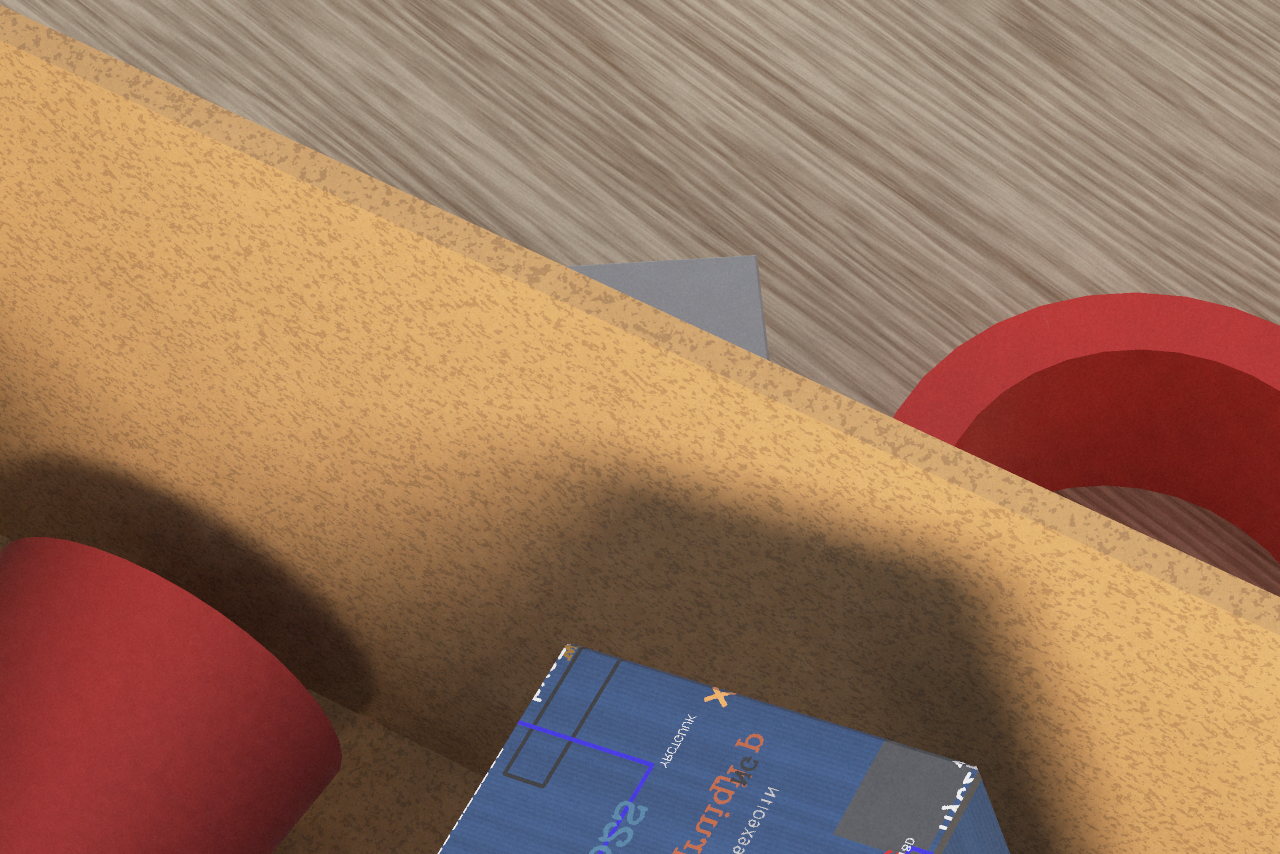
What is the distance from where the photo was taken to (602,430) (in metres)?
0.515

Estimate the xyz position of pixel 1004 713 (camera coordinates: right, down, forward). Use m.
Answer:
(0.052, 0.041, 0.523)

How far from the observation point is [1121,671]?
0.496m

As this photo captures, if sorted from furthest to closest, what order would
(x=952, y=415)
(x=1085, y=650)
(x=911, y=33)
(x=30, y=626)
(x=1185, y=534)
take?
(x=911, y=33), (x=1185, y=534), (x=952, y=415), (x=30, y=626), (x=1085, y=650)

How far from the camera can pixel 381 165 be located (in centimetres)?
70.8

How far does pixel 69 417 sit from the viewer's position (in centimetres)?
60.4

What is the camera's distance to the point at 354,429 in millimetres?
554

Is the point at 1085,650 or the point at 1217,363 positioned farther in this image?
the point at 1217,363

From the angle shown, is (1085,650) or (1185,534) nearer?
(1085,650)

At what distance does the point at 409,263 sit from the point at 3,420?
139mm

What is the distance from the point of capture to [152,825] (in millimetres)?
572

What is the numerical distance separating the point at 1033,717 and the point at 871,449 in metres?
0.059

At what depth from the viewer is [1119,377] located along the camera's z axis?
2.103 ft

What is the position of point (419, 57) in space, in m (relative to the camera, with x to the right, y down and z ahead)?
(-0.044, -0.073, 0.721)

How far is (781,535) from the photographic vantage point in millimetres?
513

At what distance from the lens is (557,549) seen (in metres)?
0.552

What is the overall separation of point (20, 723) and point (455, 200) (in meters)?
0.171

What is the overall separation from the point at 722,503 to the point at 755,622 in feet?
0.101

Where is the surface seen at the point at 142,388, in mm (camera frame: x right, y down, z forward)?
(-79, -6, 581)

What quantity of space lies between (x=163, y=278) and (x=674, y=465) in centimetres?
8.8

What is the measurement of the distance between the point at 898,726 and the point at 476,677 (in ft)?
0.299

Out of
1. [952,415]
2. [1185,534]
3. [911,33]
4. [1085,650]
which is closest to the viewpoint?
[1085,650]
